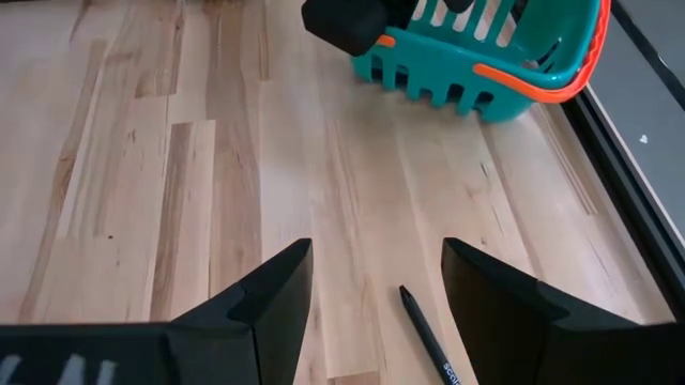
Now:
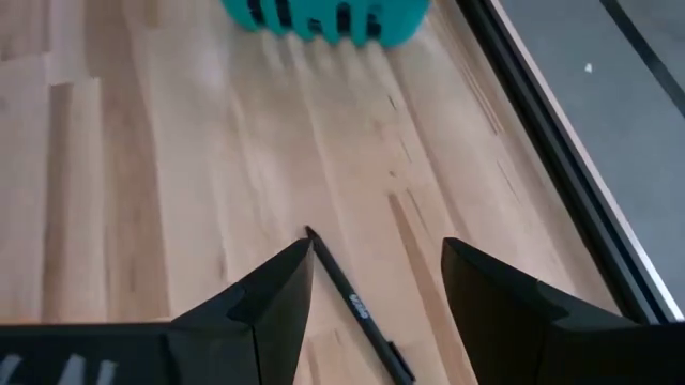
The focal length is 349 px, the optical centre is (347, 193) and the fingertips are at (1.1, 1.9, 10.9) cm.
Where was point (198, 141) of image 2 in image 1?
[300, 194]
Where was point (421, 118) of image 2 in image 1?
[513, 190]
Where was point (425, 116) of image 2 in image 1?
[517, 188]
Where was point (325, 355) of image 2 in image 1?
out of view
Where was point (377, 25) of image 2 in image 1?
[483, 102]
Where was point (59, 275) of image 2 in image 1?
[166, 300]
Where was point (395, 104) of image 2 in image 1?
[488, 173]
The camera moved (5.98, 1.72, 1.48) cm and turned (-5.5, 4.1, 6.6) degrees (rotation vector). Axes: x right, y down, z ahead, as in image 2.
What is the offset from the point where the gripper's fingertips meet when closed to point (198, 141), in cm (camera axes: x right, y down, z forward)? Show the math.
Same point in image 1: (300, 194)
Lens distortion: small
Corrected for the turn = (300, 194) rotated by (5.5, -4.1, -6.6) degrees = (273, 167)
Parallax in x = 273 − 198 = 75 px
Pixels from centre = 273 − 347 = -74 px
Depth = (focal length × move right − pixels from centre × move ahead) / parallax = (349 × 5.98 − (-74) × 1.48) / 75 = (2087.02 − (-109.52)) / 75 = 2196.54 / 75 = 29.3 cm
Right of the camera = (x − centre x) × depth / focal length = (198 − 347) × 29.3 / 349 = -12.5 cm
Down from the camera = (y − centre y) × depth / focal length = (141 − 193) × 29.3 / 349 = -4.4 cm
From the fingertips = (right, down, depth) − fingertips = (-12.5, -4.4, 29.3) − (1.1, 1.9, 10.9) = (-13.6, -6.3, 18.4) cm
Would the fingertips close on that exact spot? no
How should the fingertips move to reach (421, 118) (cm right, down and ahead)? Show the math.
Same point in image 1: (513, 190)
Lens distortion: small
Corrected for the turn = (513, 190) rotated by (5.5, -4.1, -6.6) degrees = (481, 140)
Parallax in x = 481 − 421 = 60 px
Pixels from centre = 481 − 347 = 134 px
Depth = (focal length × move right − pixels from centre × move ahead) / parallax = (349 × 5.98 − 134 × 1.48) / 60 = (2087.02 − 198.32) / 60 = 1888.7 / 60 = 31.5 cm
Right of the camera = (x − centre x) × depth / focal length = (421 − 347) × 31.5 / 349 = 6.7 cm
Down from the camera = (y − centre y) × depth / focal length = (118 − 193) × 31.5 / 349 = -6.8 cm
From the fingertips = (right, down, depth) − fingertips = (6.7, -6.8, 31.5) − (1.1, 1.9, 10.9) = (5.6, -8.7, 20.6) cm
Would the fingertips close on that exact spot? no
